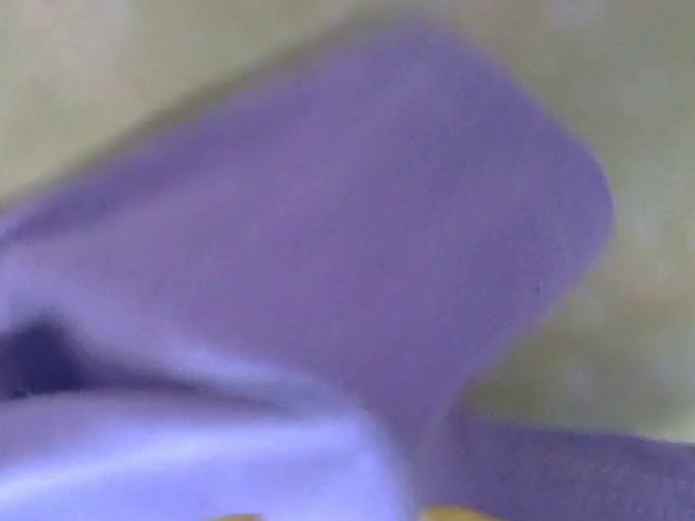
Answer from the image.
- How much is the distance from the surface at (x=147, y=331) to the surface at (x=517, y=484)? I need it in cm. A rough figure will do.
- About 10 cm.
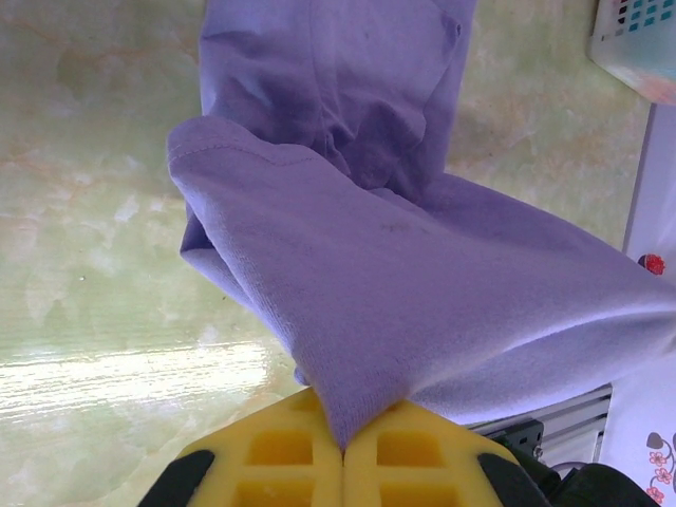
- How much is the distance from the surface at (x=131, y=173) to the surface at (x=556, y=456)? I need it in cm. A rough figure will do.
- About 61 cm.
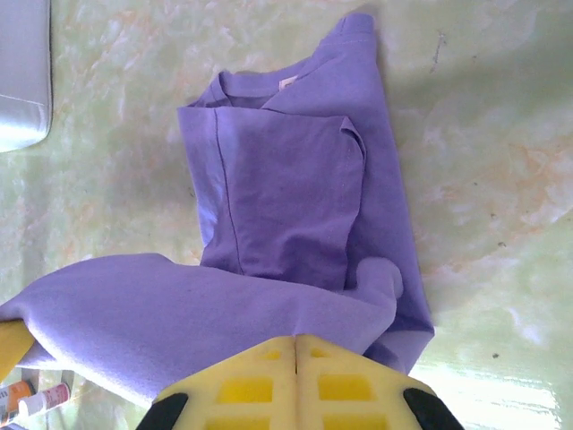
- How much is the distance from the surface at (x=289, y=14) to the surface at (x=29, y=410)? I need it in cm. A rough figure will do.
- About 56 cm.
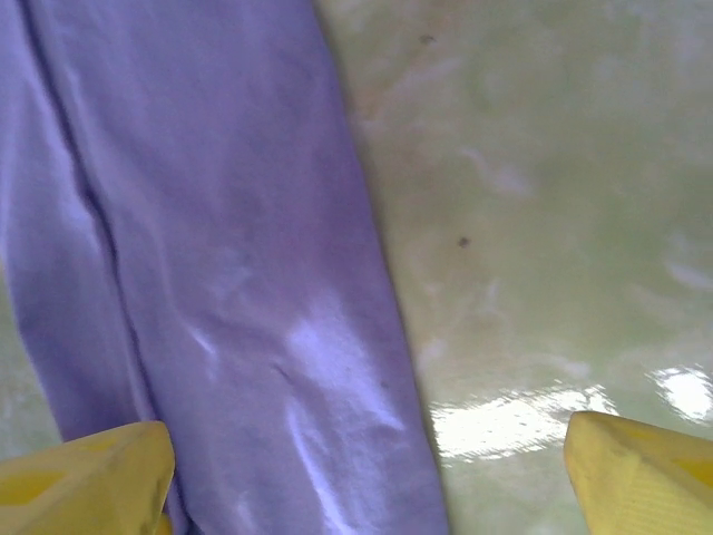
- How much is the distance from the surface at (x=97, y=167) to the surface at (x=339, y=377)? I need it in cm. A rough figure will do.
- About 15 cm.
